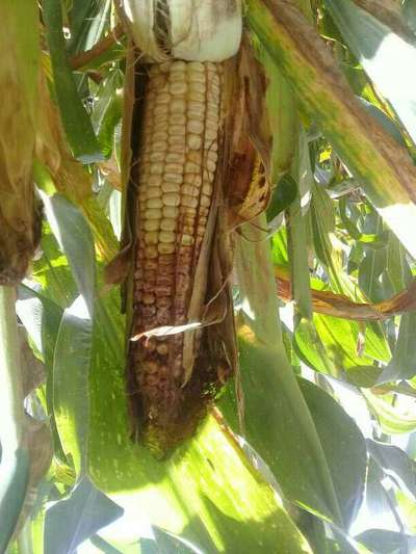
Question: Give me the longest visible dimension of the corn ear at [178, 254].
Answer: ~200 mm

Question: I need the width of the corn ear at [178, 254].
Answer: ~48 mm

